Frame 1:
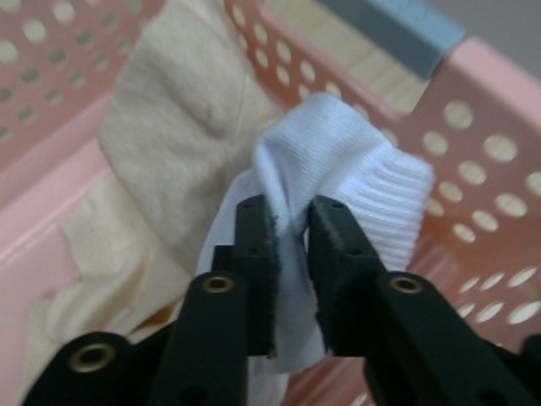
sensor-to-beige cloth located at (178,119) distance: 14.3 cm
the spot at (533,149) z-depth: 10.1 cm
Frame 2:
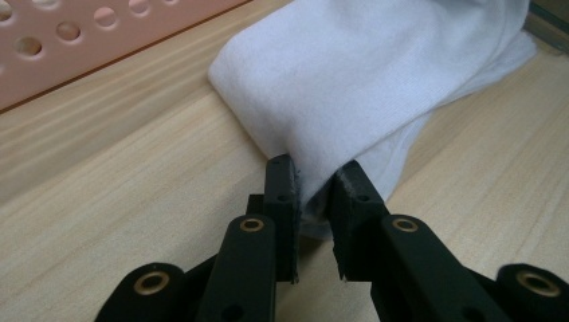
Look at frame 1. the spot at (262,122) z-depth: 14.3 cm
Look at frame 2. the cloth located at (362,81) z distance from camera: 10.4 cm
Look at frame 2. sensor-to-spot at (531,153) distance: 13.4 cm
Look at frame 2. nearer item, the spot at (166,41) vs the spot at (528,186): The spot at (528,186)
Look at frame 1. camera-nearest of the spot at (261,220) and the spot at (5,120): The spot at (261,220)
